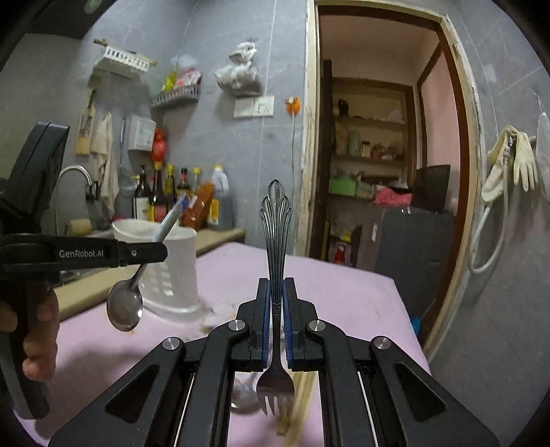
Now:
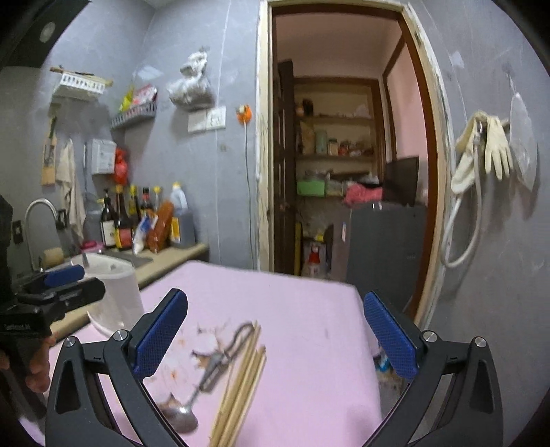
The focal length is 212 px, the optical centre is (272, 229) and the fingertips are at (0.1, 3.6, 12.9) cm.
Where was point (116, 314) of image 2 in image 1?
[165, 281]
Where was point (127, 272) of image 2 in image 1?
[190, 236]
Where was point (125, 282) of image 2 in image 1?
[185, 245]
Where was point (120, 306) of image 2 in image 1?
[173, 273]
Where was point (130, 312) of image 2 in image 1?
[184, 281]
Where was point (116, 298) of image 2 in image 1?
[169, 264]
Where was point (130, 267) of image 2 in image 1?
[192, 231]
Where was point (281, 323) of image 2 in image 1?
[334, 304]
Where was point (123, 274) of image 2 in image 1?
[185, 237]
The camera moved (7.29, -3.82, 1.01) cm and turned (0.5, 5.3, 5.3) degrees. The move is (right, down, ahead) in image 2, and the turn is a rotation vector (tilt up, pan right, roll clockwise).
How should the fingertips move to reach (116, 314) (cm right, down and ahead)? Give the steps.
In image 1: (165, 281)
Lens distortion: too large to triangulate
Depth by eye: about 23.0 cm
Right of the camera: about -23.0 cm
Down from the camera: about 12.5 cm
From the fingertips = (right, down, depth) - fingertips = (-23.0, 12.5, 23.0) - (0.1, 3.6, 12.9) = (-23.1, 8.9, 10.1) cm
Between the fingers? no
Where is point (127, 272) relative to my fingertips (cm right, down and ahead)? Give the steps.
In image 1: (190, 236)
Lens distortion: too large to triangulate
Depth by eye: about 23.7 cm
Right of the camera: about -20.0 cm
Down from the camera: about 6.0 cm
From the fingertips = (right, down, depth) - fingertips = (-20.0, 6.0, 23.7) - (0.1, 3.6, 12.9) = (-20.1, 2.4, 10.8) cm
Between the fingers? no
